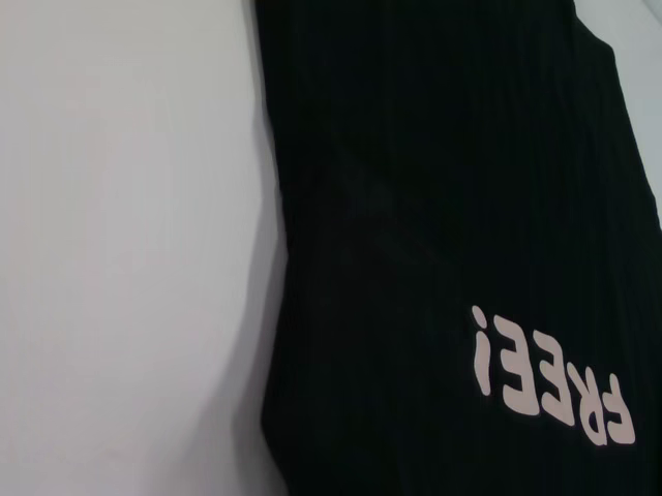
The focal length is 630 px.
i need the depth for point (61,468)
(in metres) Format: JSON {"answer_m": 0.173}
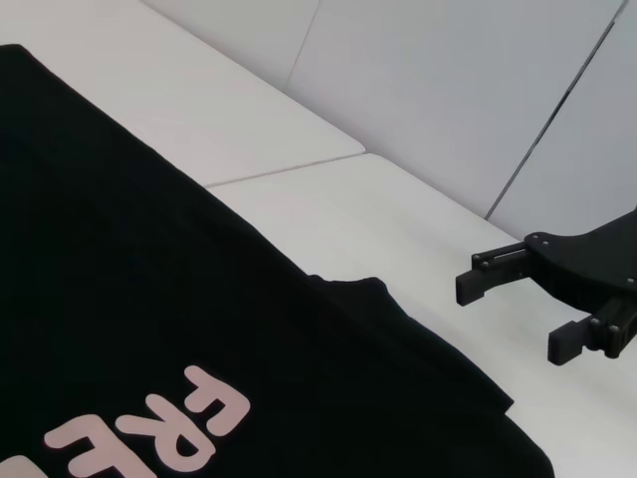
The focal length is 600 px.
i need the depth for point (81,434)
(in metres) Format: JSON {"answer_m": 0.301}
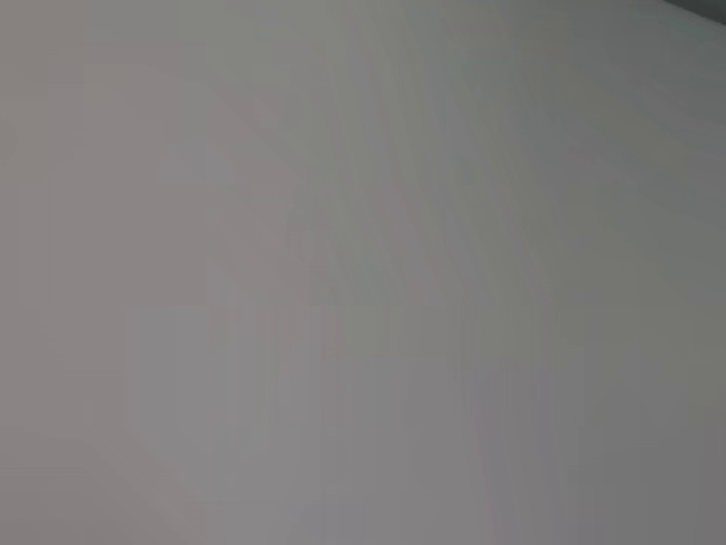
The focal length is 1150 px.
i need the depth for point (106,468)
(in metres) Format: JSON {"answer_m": 0.342}
